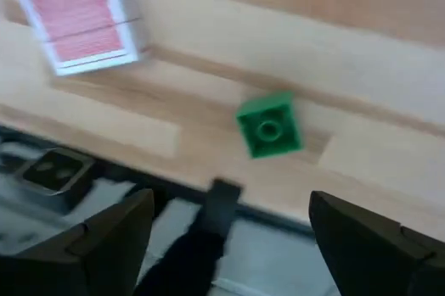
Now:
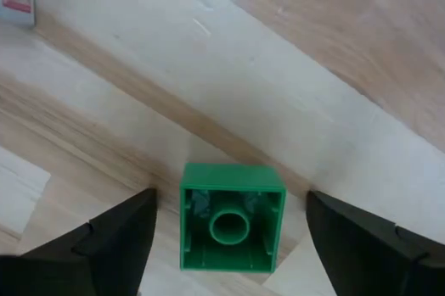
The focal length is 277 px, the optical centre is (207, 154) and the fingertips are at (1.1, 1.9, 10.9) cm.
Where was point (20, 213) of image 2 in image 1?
[169, 147]
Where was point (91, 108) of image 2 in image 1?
[190, 86]
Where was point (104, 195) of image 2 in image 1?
[208, 129]
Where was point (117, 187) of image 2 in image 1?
[213, 124]
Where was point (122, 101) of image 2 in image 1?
[205, 77]
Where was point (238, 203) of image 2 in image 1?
[273, 116]
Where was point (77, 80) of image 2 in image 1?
[180, 74]
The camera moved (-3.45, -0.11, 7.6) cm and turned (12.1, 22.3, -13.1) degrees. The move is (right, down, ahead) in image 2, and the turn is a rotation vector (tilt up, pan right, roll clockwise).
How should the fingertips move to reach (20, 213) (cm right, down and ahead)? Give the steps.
Match in image 1: (169, 147)
Lens distortion: small, but the shift is too small to rely on once the turn is undone
Depth ~ 11.2 cm
Right of the camera = (x - centre x) * depth / focal length = (20 - 207) * 11.2 / 277 = -7.6 cm
Down from the camera = (y - centre y) * depth / focal length = (213 - 154) * 11.2 / 277 = 2.4 cm
Offset = (right, down, depth) - fingertips = (-7.6, 2.4, 11.2) - (1.1, 1.9, 10.9) = (-8.7, 0.5, 0.3) cm
Is that point where the fingertips would close? no
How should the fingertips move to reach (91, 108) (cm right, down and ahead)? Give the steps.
Match in image 1: (190, 86)
Lens distortion: small
With the camera's turn undone = (190, 86) rotated by (-12.1, -22.3, 13.1) degrees = (87, 127)
Shift in y = 127 - 108 = 19 px
Pixels from centre = 127 - 154 = -27 px
Depth = (focal length * move down - pixels from centre * move ahead) / shift = (277 * (-0.11) - (-27) * 7.6) / 19 = (-30.47 - (-205.2)) / 19 = 174.73 / 19 = 9.2 cm
Right of the camera = (x - centre x) * depth / focal length = (91 - 207) * 9.2 / 277 = -3.9 cm
Down from the camera = (y - centre y) * depth / focal length = (108 - 154) * 9.2 / 277 = -1.5 cm
Offset = (right, down, depth) - fingertips = (-3.9, -1.5, 9.2) - (1.1, 1.9, 10.9) = (-5.0, -3.4, -1.7) cm
Is that point where the fingertips would close? no
